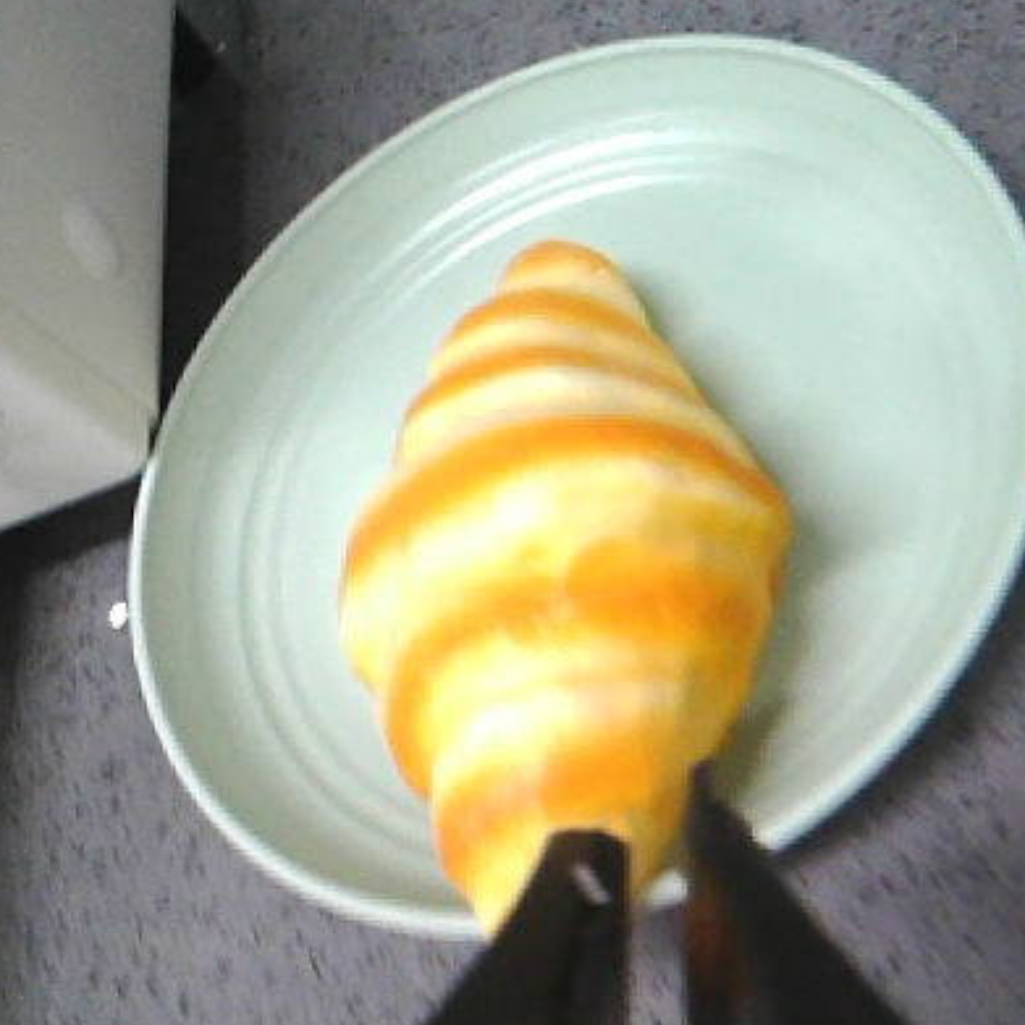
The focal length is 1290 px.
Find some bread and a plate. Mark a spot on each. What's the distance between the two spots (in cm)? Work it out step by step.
Bread: at (559, 583), depth ≈ 19.9 cm
Plate: at (816, 237), depth ≈ 27.5 cm
Gap across the image ≈ 8.9 cm
Depth gap = 27.5 - 19.9 = 7.6 cm
Straight-line distance = √(gap across the image² + depth gap²) = √(8.9² + 7.6²) = 11.7 cm
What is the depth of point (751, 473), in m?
0.215
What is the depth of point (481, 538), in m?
0.204
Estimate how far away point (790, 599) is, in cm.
24.4
